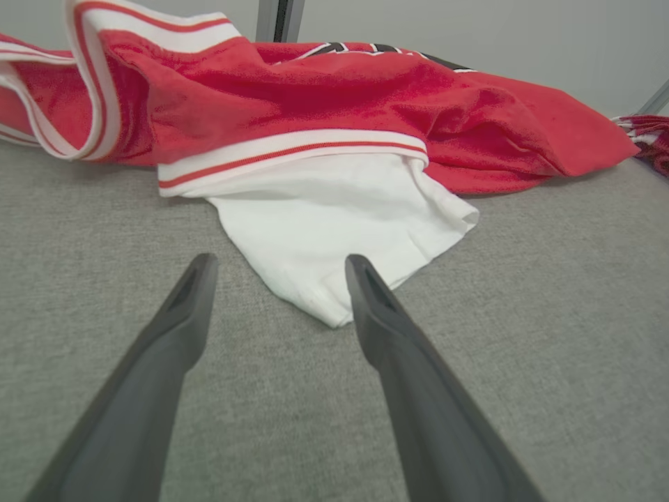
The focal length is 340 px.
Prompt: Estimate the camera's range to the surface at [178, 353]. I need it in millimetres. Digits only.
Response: 72

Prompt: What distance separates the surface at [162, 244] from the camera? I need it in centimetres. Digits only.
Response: 14.3

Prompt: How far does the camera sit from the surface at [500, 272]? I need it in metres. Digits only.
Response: 0.184

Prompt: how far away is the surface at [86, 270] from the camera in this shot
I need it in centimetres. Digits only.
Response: 12.6

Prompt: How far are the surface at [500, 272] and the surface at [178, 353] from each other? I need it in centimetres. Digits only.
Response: 16.3

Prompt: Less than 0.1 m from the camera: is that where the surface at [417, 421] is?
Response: yes

